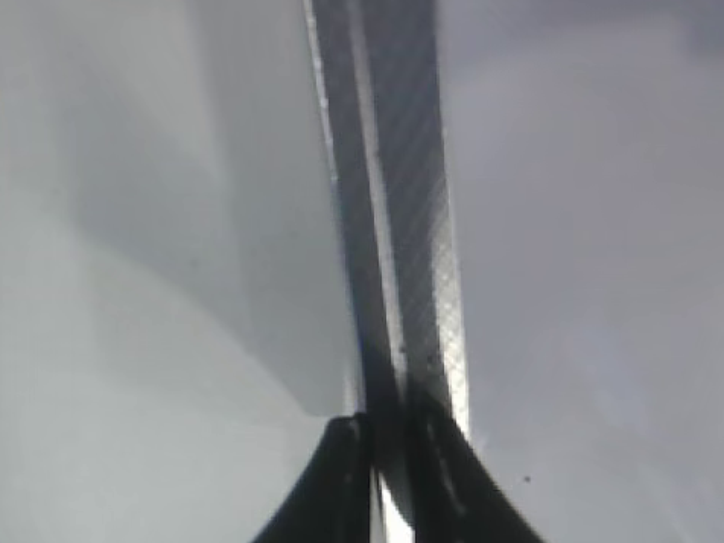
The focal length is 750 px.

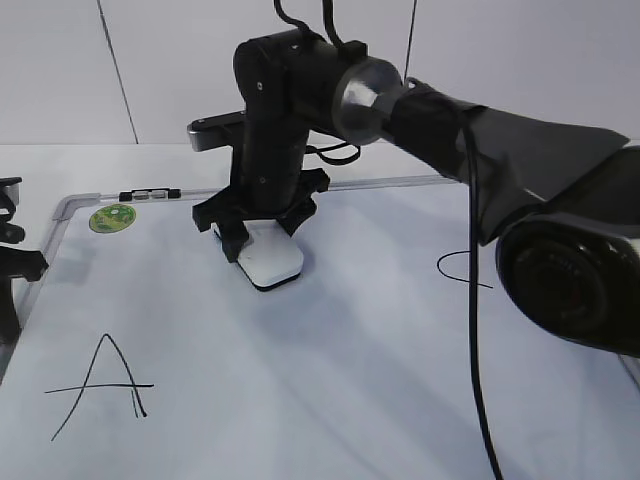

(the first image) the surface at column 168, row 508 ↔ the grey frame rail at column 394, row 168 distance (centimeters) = 7.7
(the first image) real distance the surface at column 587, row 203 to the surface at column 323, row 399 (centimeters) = 5.8
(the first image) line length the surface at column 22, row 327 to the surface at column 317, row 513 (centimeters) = 6.5
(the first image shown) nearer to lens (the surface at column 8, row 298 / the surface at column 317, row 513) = surface at column 317, row 513
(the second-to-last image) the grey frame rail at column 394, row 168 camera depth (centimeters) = 12.1
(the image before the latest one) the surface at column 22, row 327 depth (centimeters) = 12.4
